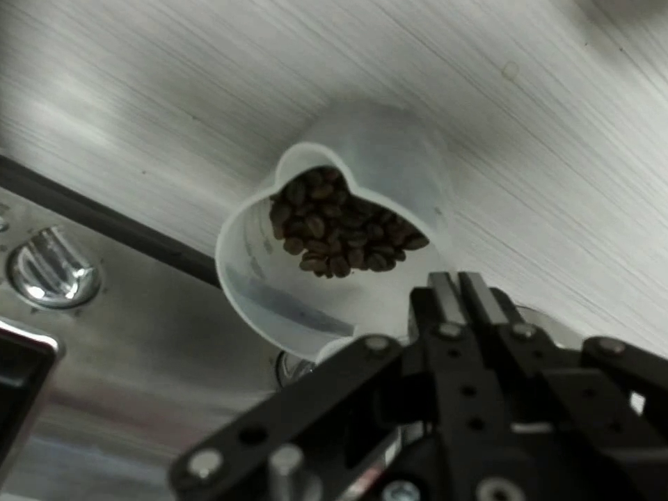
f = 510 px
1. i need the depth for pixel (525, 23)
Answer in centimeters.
About 20.0 cm.
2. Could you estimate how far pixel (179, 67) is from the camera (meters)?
About 0.212 m.
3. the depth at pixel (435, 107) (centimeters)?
About 22.3 cm.
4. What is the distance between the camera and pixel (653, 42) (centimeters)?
About 20.5 cm.
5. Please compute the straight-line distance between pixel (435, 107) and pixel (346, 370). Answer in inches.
About 5.9 in.
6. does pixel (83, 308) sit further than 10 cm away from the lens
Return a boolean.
True
